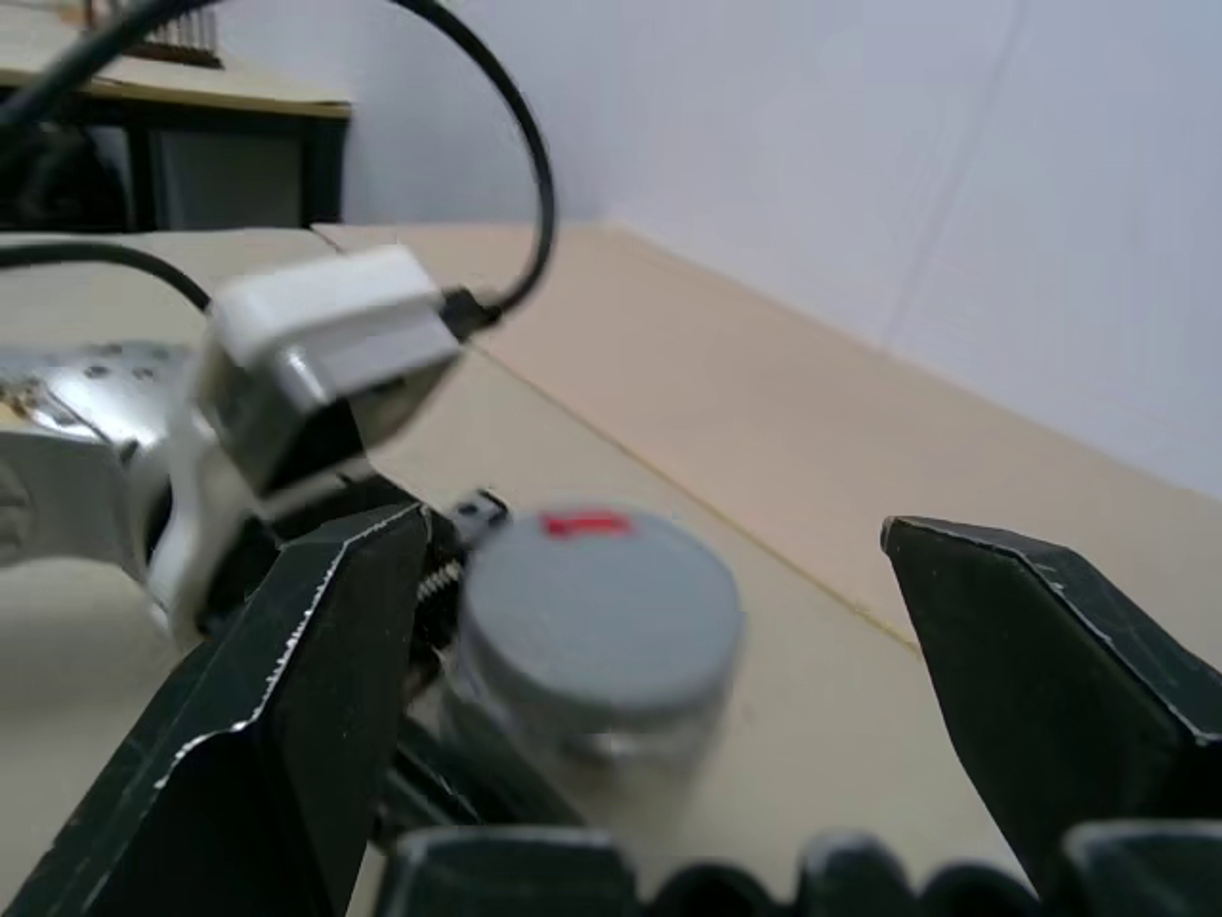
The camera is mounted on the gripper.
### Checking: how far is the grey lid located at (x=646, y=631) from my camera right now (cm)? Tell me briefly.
Looks like 13.4 cm.

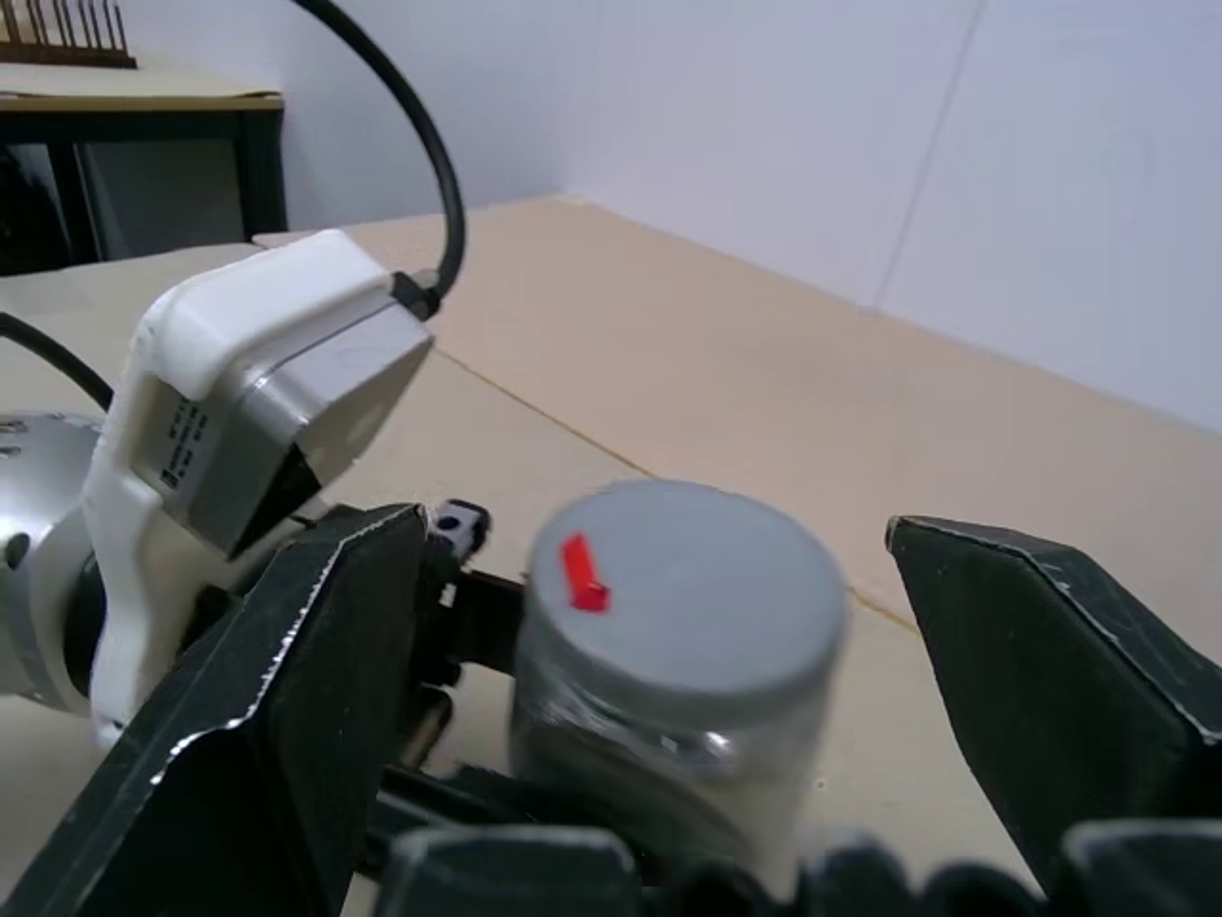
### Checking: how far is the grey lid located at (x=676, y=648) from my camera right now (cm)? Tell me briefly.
Looks like 13.0 cm.

